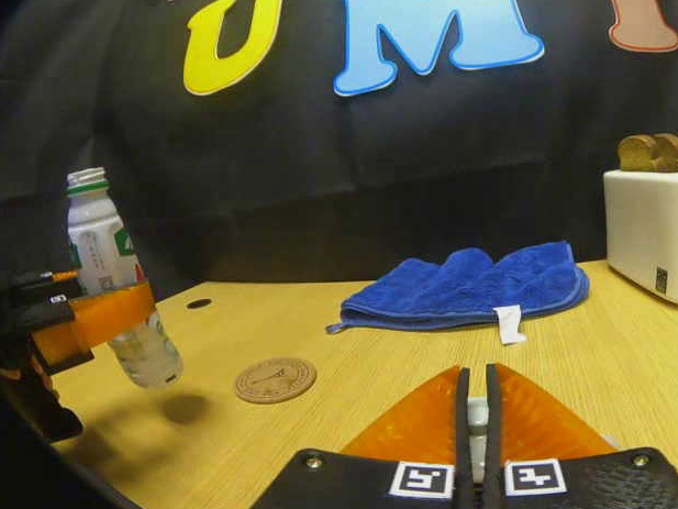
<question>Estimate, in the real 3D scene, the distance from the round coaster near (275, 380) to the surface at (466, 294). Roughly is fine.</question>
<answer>231 millimetres</answer>
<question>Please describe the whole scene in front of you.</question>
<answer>I'm looking at a light wooden table with a black backdrop behind it, decorated with large colourful letters. A blue cloth, a round brown coaster and a white toaster with bread are on the table, while another gripper with orange fingers holds a bottle at the left. My own orange and black gripper is at the bottom of the view.</answer>
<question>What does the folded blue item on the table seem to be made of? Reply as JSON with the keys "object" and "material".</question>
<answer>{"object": "folded blue item", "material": "soft, fluffy fabric"}</answer>
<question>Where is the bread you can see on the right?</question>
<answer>The bread is in the top of the white toaster.</answer>
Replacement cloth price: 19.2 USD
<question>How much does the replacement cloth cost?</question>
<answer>The replacement cloth costs 19.2 USD.</answer>
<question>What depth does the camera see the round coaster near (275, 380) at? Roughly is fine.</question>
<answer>317 millimetres</answer>
